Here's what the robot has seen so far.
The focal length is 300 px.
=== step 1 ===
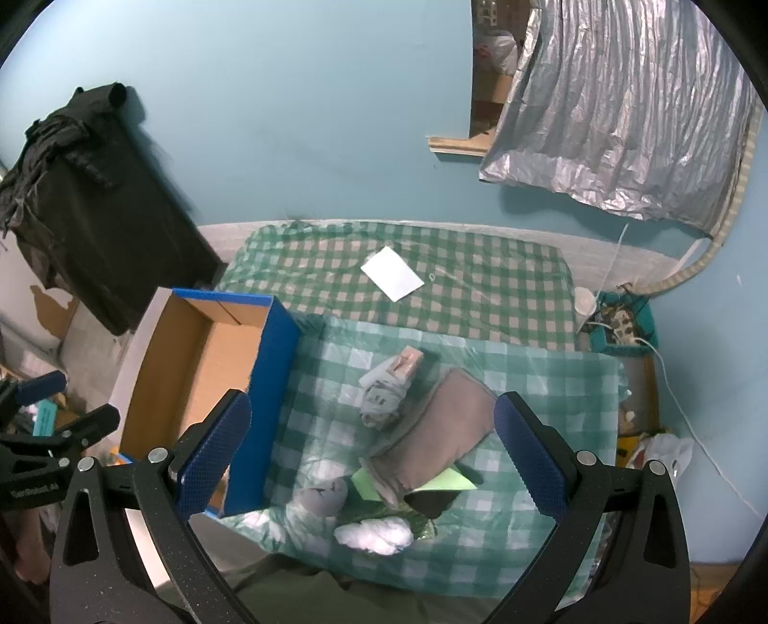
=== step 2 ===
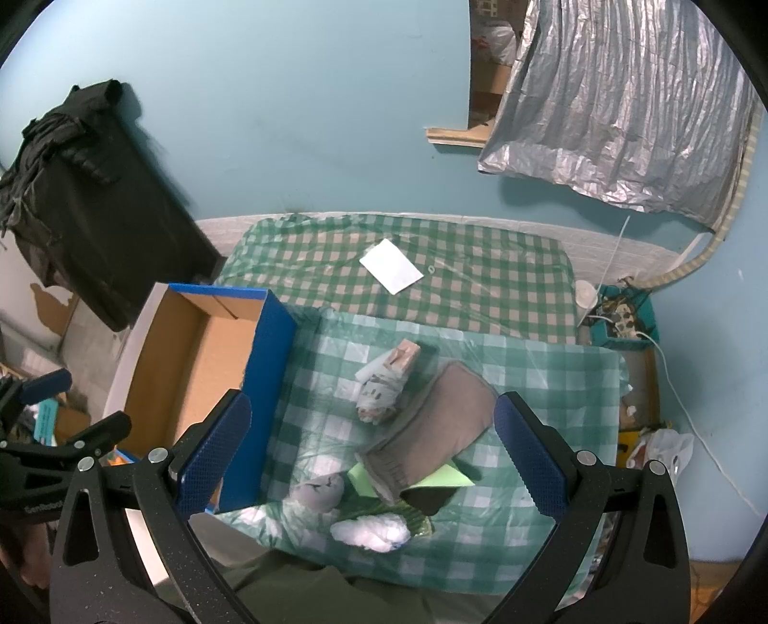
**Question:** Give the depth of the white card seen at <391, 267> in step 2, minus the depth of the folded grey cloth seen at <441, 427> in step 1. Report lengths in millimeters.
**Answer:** 546

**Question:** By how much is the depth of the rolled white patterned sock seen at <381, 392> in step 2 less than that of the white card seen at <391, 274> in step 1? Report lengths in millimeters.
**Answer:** 544

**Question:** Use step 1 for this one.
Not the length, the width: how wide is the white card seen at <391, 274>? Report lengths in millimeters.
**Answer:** 119

